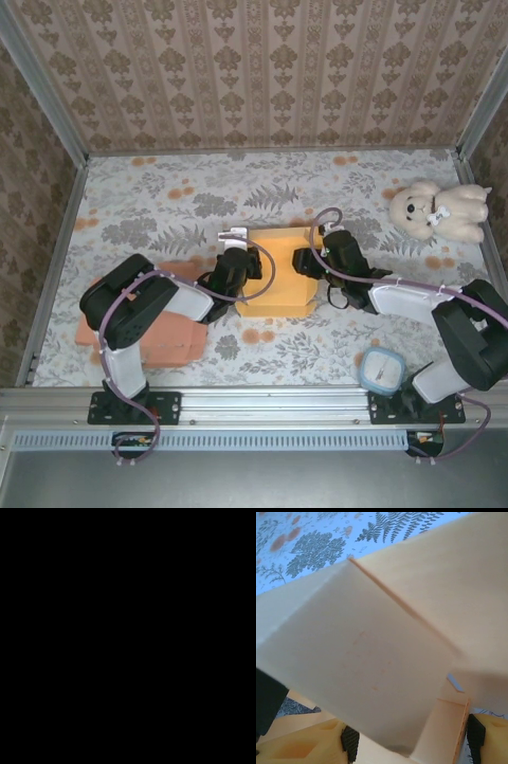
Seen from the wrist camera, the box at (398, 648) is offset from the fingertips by 0.5 centimeters to the left.
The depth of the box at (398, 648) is 6.6 centimeters.
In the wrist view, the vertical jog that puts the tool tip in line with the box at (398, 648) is 4.2 centimeters up.
